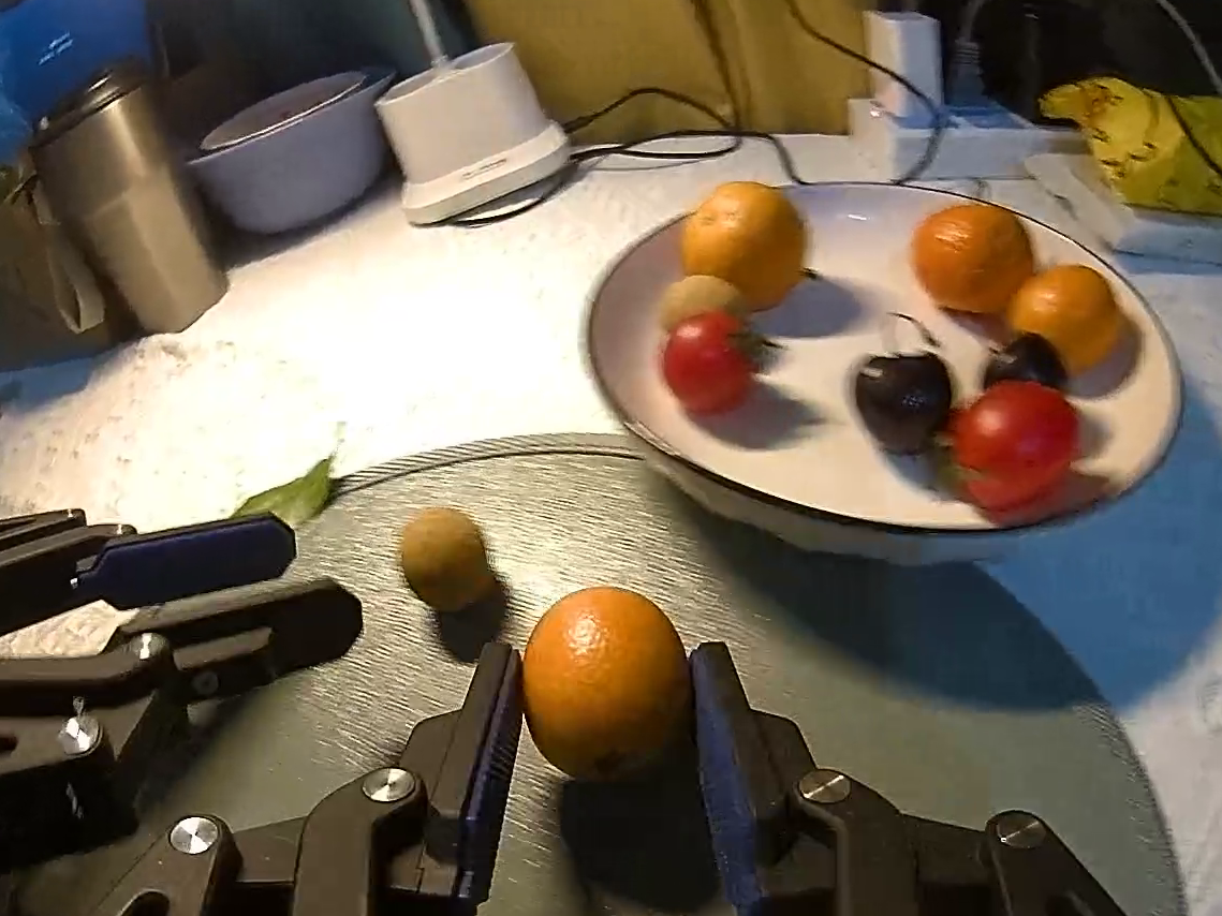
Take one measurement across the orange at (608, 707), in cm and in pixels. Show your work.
True span ≈ 3.4 cm
Opposite edges: (593, 588), (618, 776)
Apparent span = √((618 - 593)² + (776 - 588)²) = 190 px
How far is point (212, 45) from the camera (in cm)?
37.7
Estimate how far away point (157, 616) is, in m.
0.105
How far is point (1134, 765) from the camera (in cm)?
9.7
